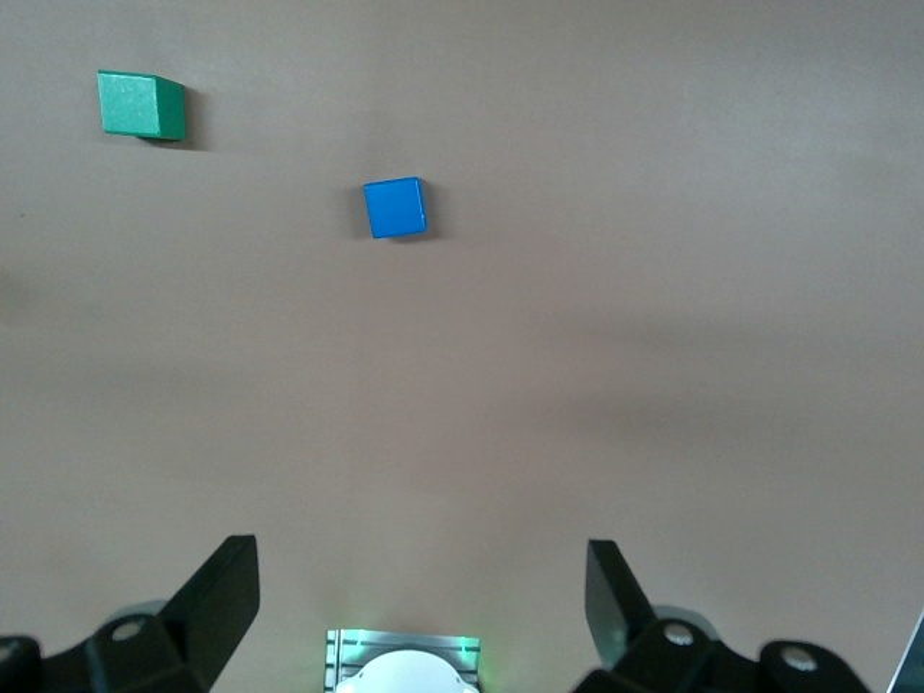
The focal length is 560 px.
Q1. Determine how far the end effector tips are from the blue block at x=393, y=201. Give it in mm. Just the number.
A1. 398

